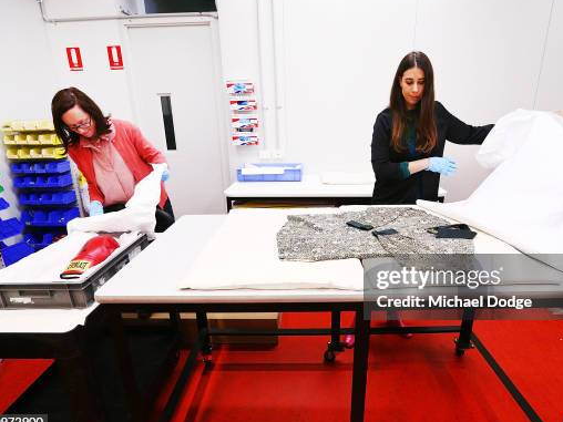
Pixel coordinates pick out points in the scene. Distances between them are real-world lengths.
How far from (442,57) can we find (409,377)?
7.73 ft

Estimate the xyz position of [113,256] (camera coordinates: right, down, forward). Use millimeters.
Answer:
(-576, 157, 1128)

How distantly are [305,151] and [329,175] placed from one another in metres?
0.38

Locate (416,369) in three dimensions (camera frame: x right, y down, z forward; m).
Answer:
(0.71, 0.83, 1.60)

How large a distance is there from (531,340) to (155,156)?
241 cm

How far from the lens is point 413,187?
1.63m

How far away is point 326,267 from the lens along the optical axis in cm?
89

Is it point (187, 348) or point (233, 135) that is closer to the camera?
point (187, 348)

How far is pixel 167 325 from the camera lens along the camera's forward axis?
165 centimetres

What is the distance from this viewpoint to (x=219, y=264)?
954 millimetres

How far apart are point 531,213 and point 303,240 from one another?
2.43ft

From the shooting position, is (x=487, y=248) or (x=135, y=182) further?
(x=135, y=182)

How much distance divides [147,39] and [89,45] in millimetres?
540

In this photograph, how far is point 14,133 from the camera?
8.86 feet

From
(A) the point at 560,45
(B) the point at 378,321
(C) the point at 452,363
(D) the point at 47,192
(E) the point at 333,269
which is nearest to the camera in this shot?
(E) the point at 333,269

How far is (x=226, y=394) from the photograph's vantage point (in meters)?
1.53

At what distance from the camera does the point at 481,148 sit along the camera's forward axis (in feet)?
3.98

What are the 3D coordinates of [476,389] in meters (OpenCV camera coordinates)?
(0.95, 0.87, 1.46)

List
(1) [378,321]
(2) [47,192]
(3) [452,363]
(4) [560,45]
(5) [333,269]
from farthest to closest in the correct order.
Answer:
(2) [47,192]
(4) [560,45]
(1) [378,321]
(3) [452,363]
(5) [333,269]

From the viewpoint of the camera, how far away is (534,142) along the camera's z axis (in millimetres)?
1046

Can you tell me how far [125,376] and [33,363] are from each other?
3.88 ft

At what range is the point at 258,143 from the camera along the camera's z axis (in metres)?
2.79

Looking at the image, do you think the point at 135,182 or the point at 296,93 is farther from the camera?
the point at 296,93
